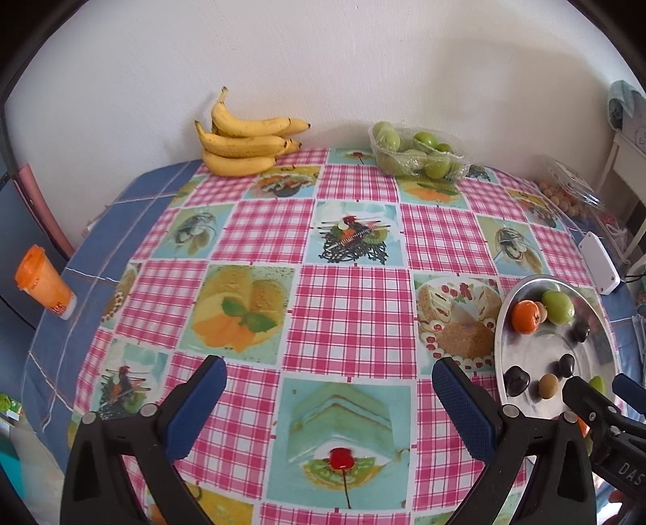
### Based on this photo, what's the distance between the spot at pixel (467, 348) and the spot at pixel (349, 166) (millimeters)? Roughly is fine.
360 millimetres.

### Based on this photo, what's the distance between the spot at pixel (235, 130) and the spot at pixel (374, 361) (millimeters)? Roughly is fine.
438 millimetres.

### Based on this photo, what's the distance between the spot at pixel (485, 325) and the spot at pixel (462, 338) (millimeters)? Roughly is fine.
36 millimetres.

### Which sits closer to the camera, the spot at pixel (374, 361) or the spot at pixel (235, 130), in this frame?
The spot at pixel (374, 361).

